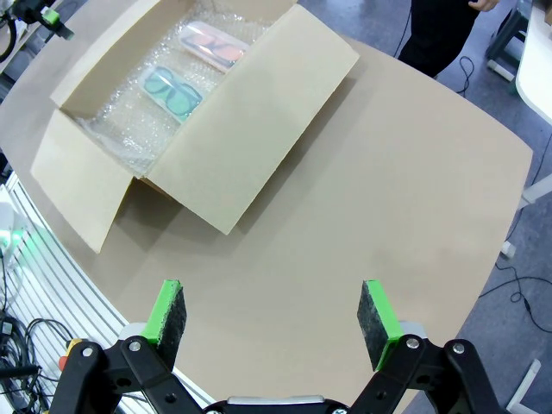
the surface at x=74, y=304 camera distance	23 inches
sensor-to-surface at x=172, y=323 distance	5 inches
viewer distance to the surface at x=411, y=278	15 inches
